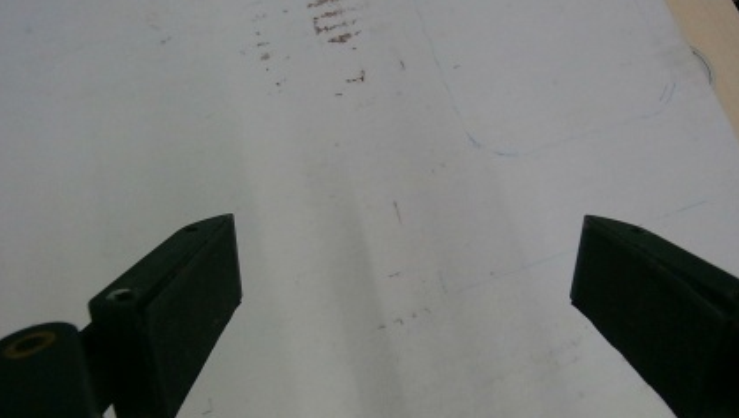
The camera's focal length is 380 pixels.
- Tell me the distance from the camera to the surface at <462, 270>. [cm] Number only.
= 24
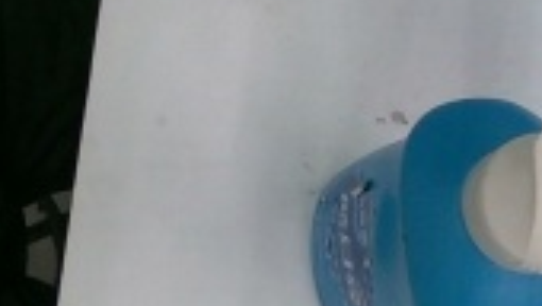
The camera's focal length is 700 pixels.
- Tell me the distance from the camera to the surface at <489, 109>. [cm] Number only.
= 21
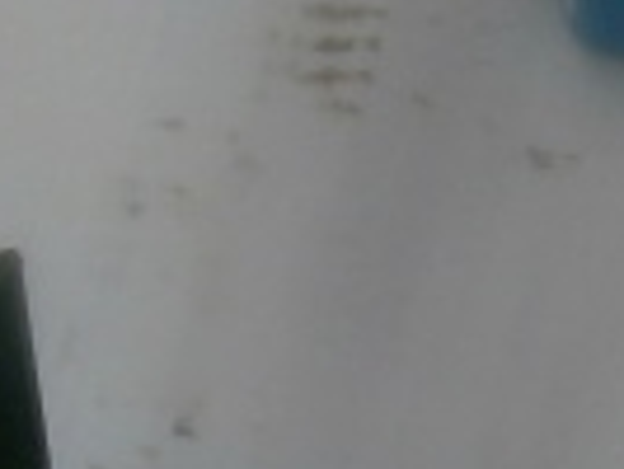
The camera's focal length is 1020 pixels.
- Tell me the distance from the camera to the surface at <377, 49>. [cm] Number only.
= 34
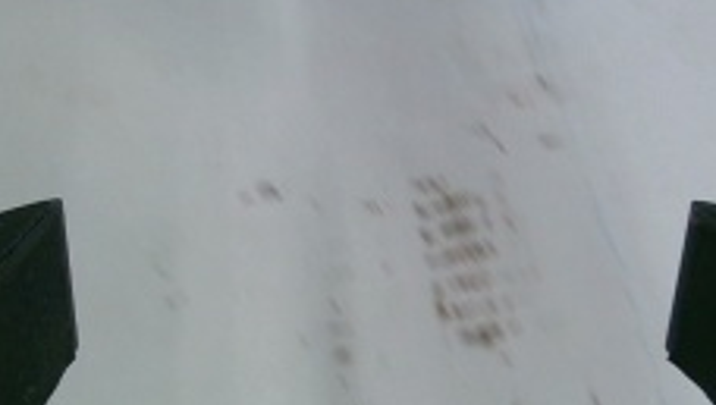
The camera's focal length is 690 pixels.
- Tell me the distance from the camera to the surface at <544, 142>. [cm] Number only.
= 31
